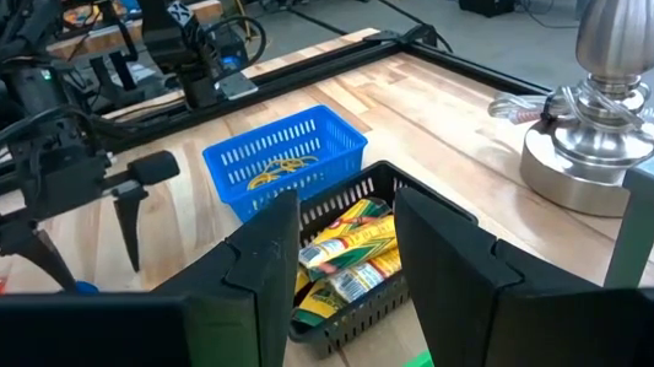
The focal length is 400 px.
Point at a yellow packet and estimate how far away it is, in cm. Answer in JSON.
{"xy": [323, 303], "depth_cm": 29.1}
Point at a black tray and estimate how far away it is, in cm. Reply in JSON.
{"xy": [380, 178], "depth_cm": 36.6}
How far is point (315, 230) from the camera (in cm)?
34.8
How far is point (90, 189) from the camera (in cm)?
30.7
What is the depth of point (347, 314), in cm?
26.1
